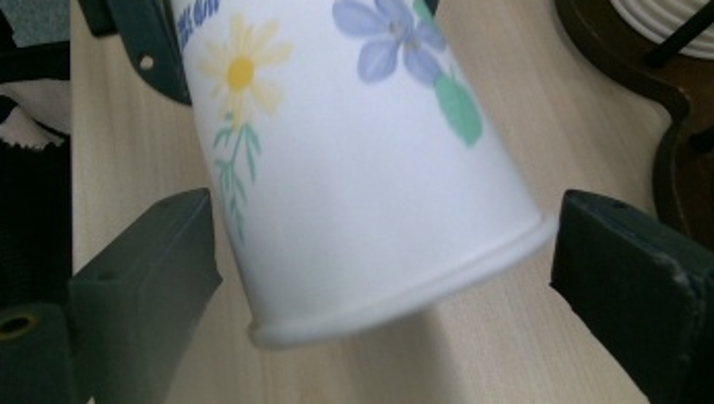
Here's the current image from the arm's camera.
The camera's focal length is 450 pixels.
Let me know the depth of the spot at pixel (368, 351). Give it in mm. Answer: It's 148 millimetres away.
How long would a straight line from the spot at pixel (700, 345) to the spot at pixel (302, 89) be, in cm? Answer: Straight line: 7.2 centimetres.
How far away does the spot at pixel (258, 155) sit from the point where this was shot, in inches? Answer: It's 2.5 inches away.
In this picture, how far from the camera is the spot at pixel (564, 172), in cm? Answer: I'd estimate 17.3 centimetres.
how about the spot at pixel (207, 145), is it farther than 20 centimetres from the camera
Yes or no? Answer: no
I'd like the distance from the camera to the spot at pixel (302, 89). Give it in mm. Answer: That's 62 millimetres.
